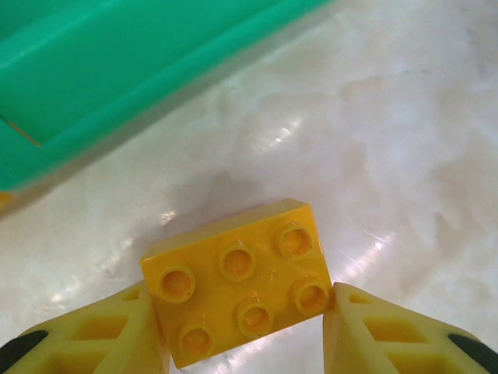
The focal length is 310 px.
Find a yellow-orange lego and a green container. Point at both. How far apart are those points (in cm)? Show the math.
Yellow-orange lego: at (234, 280), depth ≈ 7.9 cm
Green container: at (85, 64), depth ≈ 6.7 cm
Offset in the image plane ≈ 6.0 cm
Depth offset = 7.9 − 6.7 = 1.2 cm
Total distance = √(offset in the image plane² + depth offset²) = √(6.0² + 1.2²) = 6.1 cm
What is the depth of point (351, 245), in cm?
12.0
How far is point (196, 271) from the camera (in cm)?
8.1
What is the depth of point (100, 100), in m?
0.072
